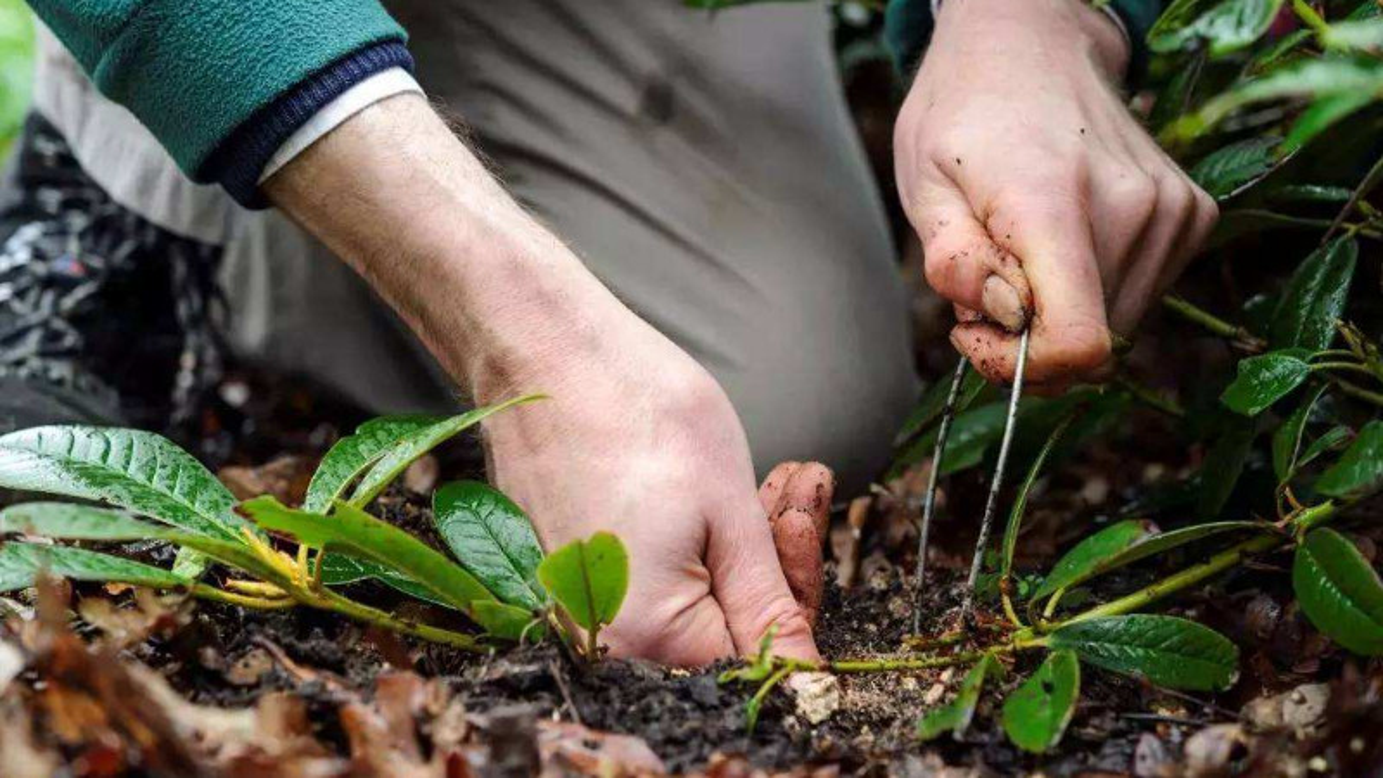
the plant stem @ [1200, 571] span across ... 5 millimeters
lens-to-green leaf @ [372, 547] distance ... 648 millimeters
